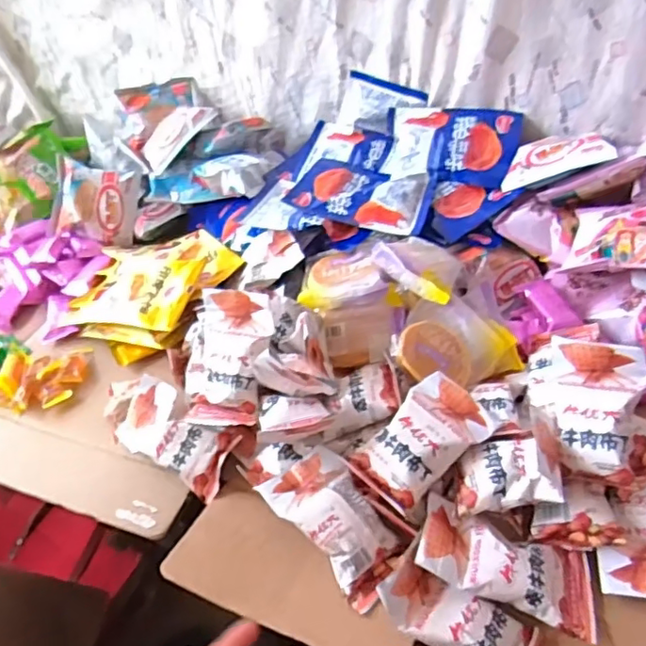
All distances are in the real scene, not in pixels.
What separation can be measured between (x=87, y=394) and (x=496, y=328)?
47.2 cm

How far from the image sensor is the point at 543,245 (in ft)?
2.257

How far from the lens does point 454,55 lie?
2.443 ft

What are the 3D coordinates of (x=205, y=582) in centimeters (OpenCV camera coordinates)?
(-10.0, 22.1, 49.9)

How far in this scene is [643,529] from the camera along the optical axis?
488 millimetres

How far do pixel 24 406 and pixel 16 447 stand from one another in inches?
1.88

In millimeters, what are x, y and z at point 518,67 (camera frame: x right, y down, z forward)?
(241, -315, 724)

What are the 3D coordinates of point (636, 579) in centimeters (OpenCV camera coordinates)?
(25.4, 20.8, 47.6)

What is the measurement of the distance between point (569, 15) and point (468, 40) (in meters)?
0.115

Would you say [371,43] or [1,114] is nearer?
[371,43]

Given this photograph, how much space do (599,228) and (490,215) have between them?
0.412 feet

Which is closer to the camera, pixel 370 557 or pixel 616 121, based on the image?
pixel 370 557

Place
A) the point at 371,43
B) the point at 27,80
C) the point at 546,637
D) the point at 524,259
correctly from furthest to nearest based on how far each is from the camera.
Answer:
1. the point at 27,80
2. the point at 371,43
3. the point at 524,259
4. the point at 546,637

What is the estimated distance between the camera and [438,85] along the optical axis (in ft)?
2.546

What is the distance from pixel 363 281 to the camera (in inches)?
24.60

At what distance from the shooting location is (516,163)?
708 mm

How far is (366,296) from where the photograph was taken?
62.5 cm

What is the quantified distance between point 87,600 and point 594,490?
57.3 centimetres

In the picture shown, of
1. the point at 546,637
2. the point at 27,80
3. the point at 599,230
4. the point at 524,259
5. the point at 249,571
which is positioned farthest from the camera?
the point at 27,80

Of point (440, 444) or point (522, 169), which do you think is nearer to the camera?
point (440, 444)

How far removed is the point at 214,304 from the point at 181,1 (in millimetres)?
518

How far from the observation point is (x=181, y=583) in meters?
0.498

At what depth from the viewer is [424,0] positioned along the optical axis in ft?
2.346
